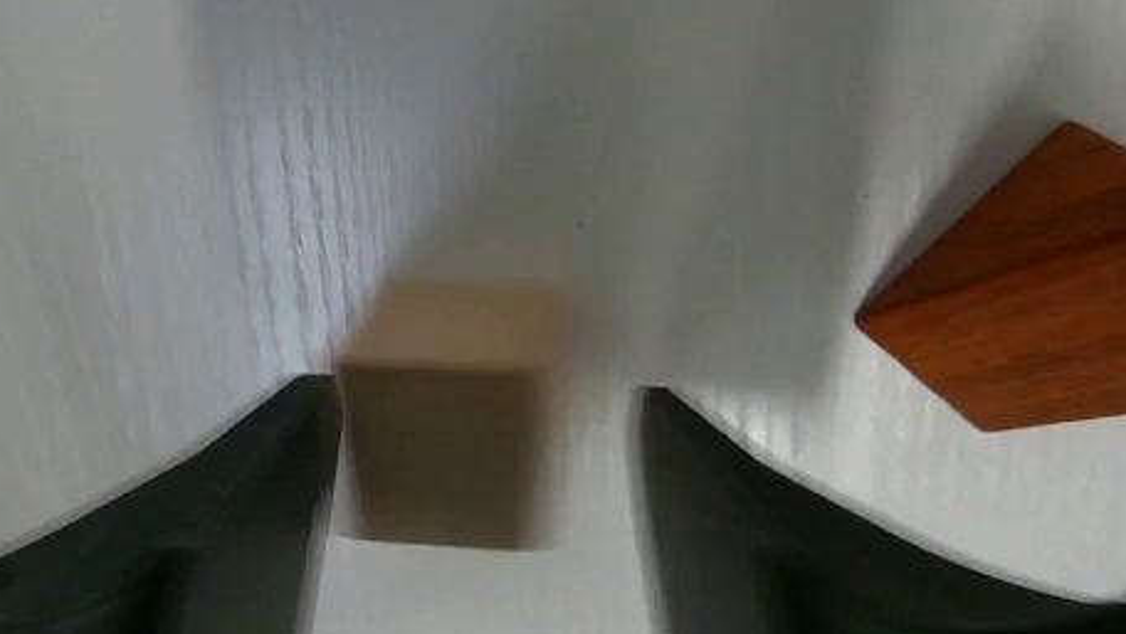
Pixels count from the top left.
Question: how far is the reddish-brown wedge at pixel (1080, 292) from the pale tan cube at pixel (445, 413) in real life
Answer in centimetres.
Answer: 8.1

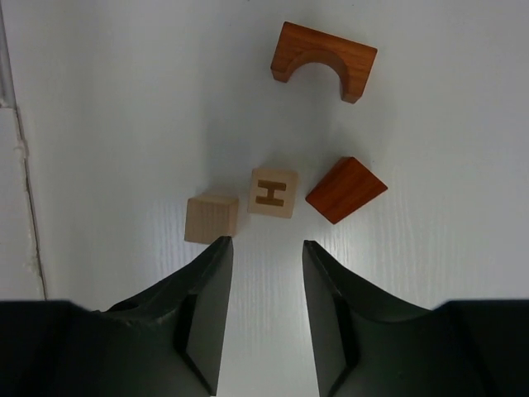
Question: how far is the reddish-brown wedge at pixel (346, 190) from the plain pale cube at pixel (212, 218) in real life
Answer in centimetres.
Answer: 9.0

